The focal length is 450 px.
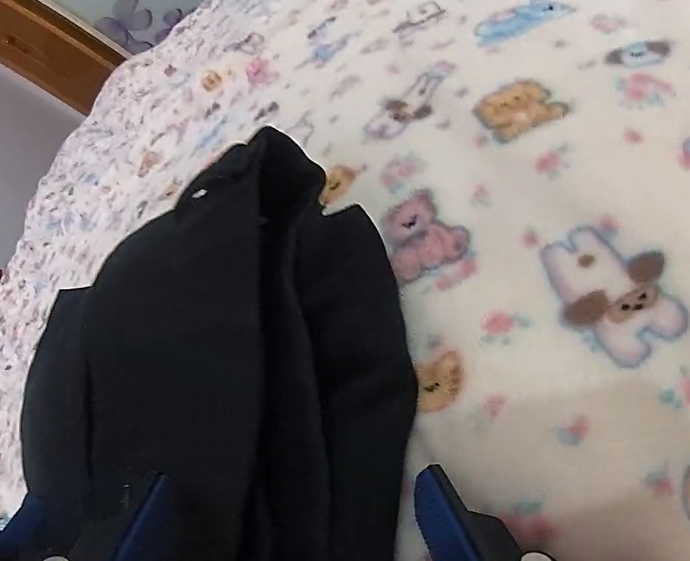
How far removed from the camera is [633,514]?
0.240 ft

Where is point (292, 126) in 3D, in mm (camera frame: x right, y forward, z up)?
(-29, 257, 91)

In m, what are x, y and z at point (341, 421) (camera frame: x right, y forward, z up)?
(-0.001, 0.121, -0.039)

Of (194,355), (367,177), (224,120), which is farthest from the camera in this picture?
(224,120)

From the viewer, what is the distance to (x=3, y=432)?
0.478m

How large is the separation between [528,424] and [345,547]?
0.181ft

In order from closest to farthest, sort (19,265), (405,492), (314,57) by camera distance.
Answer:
1. (405,492)
2. (314,57)
3. (19,265)

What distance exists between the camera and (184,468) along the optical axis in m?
0.123

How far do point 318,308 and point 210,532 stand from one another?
0.074m

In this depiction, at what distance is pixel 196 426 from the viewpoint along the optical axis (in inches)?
5.06

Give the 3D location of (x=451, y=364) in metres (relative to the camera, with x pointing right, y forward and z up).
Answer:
(0.030, 0.122, -0.022)

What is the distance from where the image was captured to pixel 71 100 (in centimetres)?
277.6

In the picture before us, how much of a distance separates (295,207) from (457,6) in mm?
162

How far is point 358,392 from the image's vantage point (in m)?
0.124

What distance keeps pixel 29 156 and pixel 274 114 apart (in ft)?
10.254

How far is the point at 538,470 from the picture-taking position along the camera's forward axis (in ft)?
0.301

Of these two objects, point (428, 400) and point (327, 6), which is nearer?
point (428, 400)

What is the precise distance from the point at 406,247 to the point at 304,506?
0.297 feet

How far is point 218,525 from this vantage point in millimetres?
108

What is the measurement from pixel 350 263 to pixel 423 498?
0.077 metres

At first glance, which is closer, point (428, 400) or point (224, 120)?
point (428, 400)

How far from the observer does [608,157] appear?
11.8cm
